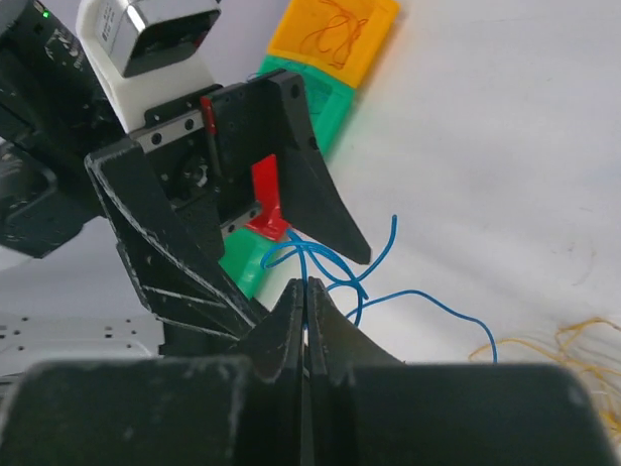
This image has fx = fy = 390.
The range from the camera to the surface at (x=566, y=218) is 34.0 cm.
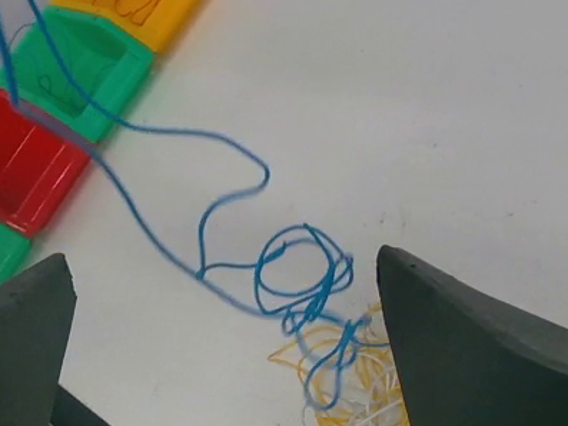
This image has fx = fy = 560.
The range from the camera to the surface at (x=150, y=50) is 59.4 cm.
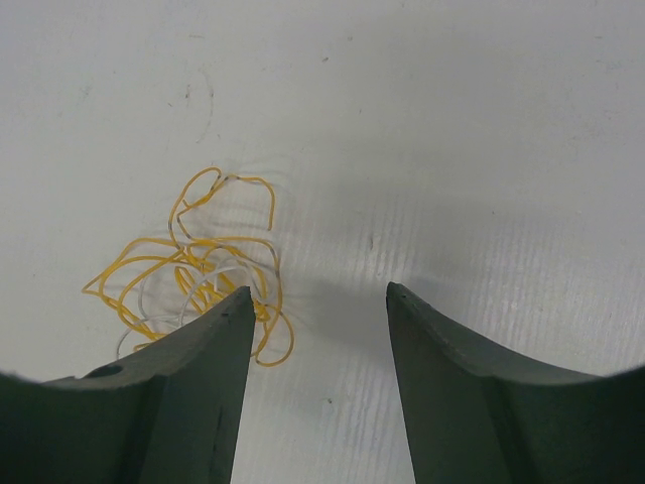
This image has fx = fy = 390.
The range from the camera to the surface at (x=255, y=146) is 21.8 cm.
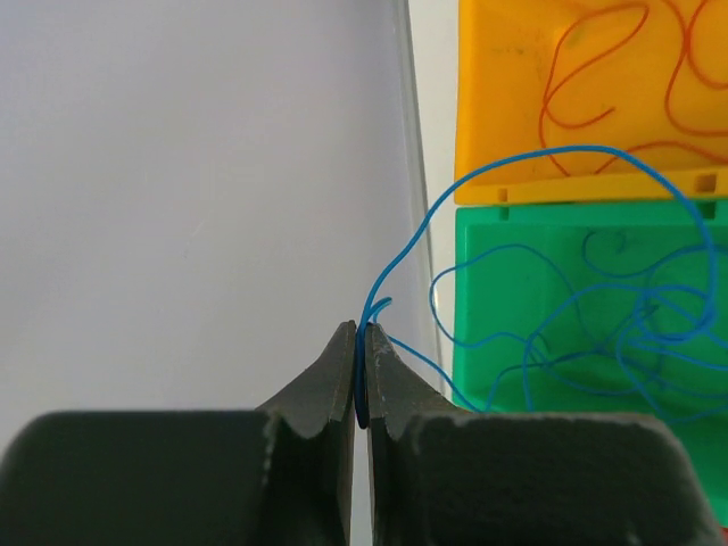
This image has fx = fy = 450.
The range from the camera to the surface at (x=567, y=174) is 27.4 cm.
